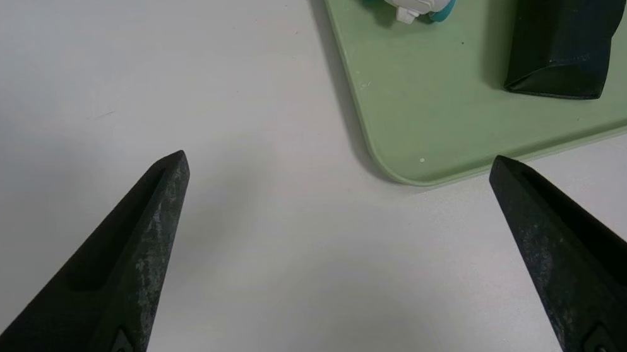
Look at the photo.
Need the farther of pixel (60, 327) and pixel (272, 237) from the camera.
I think pixel (272, 237).
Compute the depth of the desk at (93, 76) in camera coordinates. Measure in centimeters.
I'd estimate 23.8 centimeters.
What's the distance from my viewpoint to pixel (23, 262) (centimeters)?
Somewhere near 22.0 centimeters.
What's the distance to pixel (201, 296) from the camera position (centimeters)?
It's roughly 23.2 centimeters from the lens.
